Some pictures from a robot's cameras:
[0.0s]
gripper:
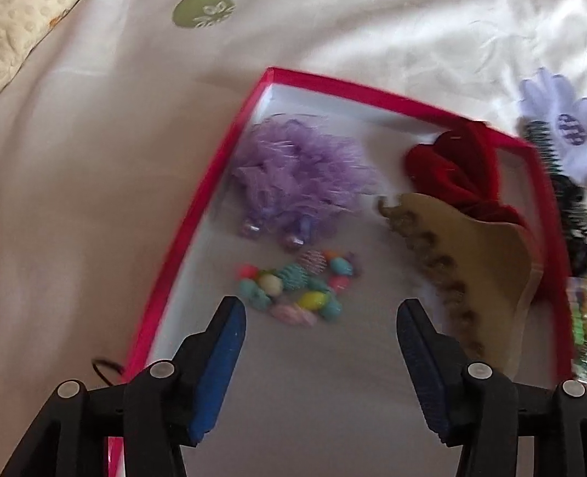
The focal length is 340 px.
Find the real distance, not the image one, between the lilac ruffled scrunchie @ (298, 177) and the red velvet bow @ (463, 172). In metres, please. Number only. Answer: 0.11
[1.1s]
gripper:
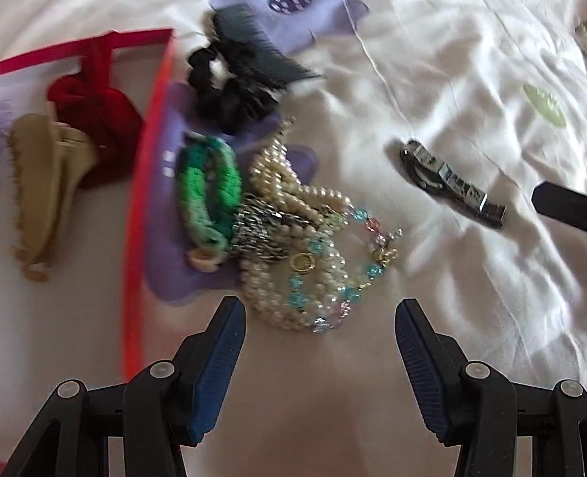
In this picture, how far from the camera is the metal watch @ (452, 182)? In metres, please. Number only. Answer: 0.21
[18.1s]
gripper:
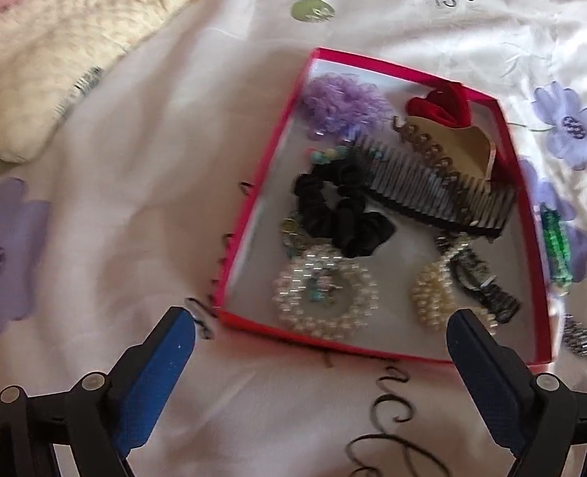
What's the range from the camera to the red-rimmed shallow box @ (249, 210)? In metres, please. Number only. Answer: 0.21
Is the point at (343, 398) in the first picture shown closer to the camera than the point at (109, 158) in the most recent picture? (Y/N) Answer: Y.
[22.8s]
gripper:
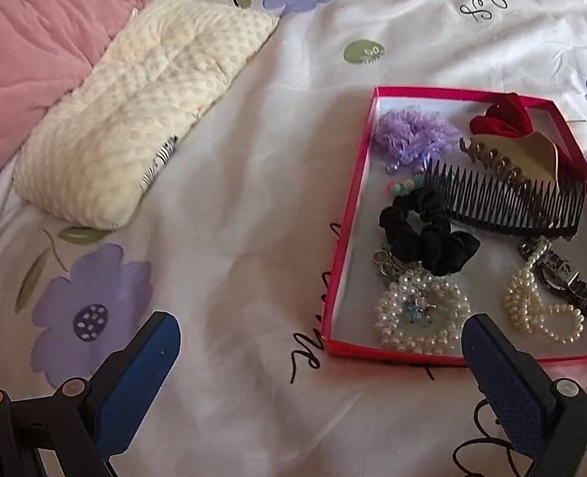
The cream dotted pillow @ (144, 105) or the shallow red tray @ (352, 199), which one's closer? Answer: shallow red tray
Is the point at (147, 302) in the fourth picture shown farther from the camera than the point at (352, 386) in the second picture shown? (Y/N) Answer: Y.
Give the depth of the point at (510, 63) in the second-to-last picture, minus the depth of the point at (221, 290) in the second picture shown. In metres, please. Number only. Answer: 0.19
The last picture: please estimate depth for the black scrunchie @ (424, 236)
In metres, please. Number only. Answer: 0.19
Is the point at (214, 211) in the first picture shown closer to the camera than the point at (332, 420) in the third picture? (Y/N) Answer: N.
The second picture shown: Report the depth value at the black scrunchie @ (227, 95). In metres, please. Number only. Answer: 0.21
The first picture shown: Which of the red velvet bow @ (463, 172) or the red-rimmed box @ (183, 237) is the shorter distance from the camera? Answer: red-rimmed box
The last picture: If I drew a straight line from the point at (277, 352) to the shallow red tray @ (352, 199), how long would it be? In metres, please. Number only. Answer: 0.12
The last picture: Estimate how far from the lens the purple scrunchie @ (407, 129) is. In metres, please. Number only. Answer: 0.28
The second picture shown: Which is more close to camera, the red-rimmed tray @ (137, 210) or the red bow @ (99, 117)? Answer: red-rimmed tray
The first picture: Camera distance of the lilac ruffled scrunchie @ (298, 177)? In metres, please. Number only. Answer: 0.17
